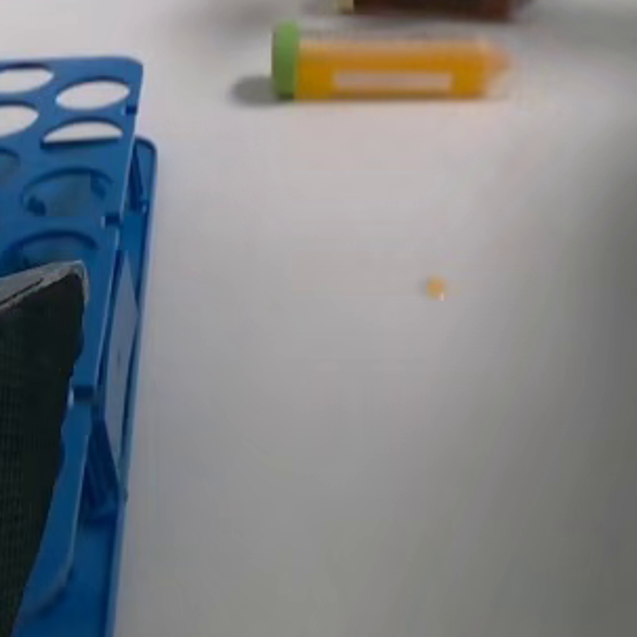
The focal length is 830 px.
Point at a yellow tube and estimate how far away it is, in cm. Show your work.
Location: (318, 68)
Edges: (272, 60), (507, 60)
Size in the image = 507 − 272 = 235 px
Physical size ≈ 11.0 cm
Depth = focal length × physical size ÷ size in the image = 830 × 11.0 ÷ 235 = 38.9 cm
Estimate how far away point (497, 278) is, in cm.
27.8
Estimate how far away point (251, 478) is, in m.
0.214
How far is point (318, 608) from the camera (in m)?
0.184
